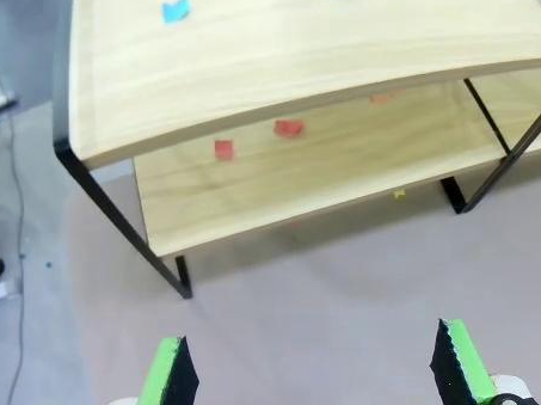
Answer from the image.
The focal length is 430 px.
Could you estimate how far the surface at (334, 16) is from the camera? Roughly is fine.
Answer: ~0.29 metres
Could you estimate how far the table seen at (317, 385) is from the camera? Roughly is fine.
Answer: ~0.50 metres
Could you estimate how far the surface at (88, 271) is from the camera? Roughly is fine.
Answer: ~0.57 metres
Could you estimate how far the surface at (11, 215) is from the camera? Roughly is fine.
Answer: ~1.49 metres
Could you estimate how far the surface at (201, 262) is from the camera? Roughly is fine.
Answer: ~0.57 metres
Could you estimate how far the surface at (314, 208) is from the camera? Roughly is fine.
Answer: ~0.42 metres
